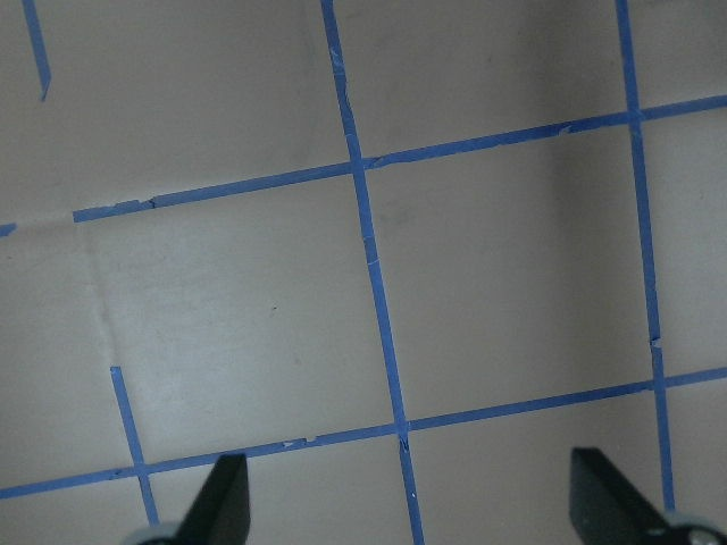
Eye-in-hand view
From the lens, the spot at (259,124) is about 45 centimetres away.
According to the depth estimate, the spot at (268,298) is 47 centimetres from the camera.
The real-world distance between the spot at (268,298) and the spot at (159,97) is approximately 19 centimetres.
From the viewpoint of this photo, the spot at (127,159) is 45 centimetres away.
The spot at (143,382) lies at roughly 48 centimetres from the camera.
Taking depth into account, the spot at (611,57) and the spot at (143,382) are 49 centimetres apart.
